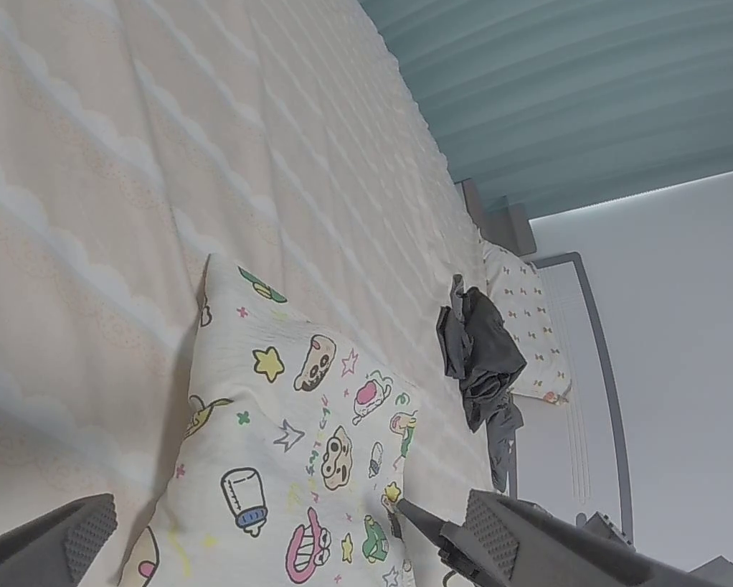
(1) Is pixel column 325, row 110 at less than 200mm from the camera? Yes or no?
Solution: no
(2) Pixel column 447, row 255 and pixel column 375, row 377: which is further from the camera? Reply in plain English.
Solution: Between pixel column 447, row 255 and pixel column 375, row 377, the more distant from the lens is pixel column 447, row 255.
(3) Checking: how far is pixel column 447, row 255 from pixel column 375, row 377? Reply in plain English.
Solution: Taking depth into account, pixel column 447, row 255 and pixel column 375, row 377 are 666mm apart.
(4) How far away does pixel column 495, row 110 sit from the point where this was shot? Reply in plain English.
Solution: In camera coordinates, pixel column 495, row 110 has a depth of 1553mm.
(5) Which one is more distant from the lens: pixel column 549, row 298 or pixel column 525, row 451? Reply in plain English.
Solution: Ranking pixel column 549, row 298 and pixel column 525, row 451 by depth, the farther comes out as pixel column 549, row 298.
